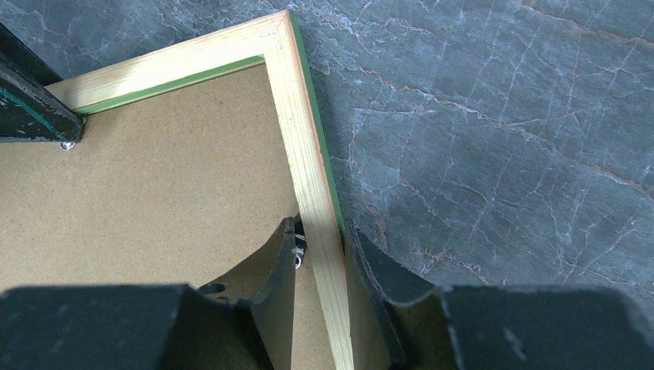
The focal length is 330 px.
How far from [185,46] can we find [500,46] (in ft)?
0.45

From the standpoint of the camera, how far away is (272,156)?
0.15 meters

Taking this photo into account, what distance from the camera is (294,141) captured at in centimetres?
14.3

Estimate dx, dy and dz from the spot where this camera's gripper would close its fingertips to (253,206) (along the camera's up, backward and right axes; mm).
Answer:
(8, -9, -33)

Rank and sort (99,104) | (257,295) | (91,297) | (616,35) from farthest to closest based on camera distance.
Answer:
(99,104)
(616,35)
(257,295)
(91,297)

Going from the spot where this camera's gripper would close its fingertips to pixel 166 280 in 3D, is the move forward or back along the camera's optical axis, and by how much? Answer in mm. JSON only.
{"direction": "forward", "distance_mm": 21}

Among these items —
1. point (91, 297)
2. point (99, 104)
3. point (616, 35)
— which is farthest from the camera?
point (99, 104)

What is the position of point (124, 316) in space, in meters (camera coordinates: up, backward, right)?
(-0.013, -0.032, -0.019)

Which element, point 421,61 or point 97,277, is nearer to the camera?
point 421,61

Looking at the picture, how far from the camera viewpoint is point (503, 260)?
15.1 cm

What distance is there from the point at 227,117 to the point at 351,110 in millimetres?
58

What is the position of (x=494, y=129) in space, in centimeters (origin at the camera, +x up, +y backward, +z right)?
(2.5, -14.7, 7.5)

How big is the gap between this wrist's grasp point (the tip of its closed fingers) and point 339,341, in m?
0.06

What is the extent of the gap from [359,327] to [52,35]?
0.21 m

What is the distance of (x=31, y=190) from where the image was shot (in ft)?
0.59

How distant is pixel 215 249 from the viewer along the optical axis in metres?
0.16

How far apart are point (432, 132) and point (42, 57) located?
8.29 inches

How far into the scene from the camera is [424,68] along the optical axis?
0.15 m

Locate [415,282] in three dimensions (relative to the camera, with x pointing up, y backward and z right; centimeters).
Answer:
(-2.2, -7.8, 2.1)

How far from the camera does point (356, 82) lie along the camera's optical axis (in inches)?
6.09

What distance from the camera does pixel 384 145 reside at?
0.509ft

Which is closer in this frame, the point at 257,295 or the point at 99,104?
the point at 257,295

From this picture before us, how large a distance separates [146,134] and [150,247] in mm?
57

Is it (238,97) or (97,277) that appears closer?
(238,97)

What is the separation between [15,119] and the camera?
0.14 metres

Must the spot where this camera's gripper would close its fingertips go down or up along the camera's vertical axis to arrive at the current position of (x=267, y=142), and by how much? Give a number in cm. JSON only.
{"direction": "up", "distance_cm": 3.7}

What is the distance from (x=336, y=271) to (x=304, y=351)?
4.9cm
